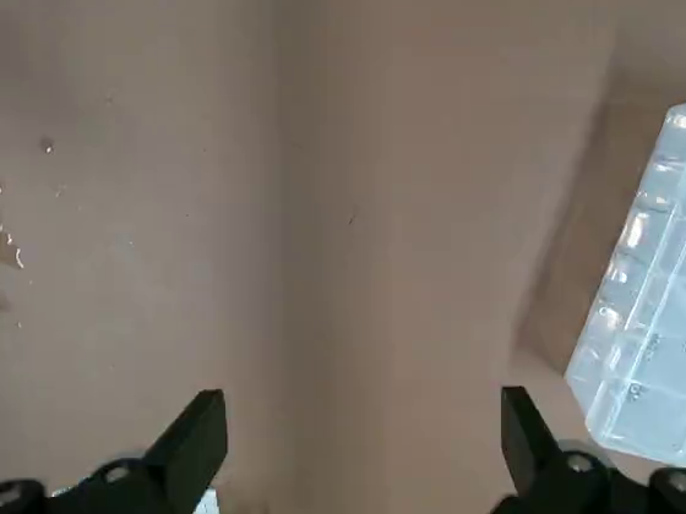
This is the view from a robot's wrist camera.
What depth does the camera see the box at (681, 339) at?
46.5 cm
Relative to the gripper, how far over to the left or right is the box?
Right 29.2 cm
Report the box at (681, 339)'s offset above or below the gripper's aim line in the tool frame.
Down 9.4 cm
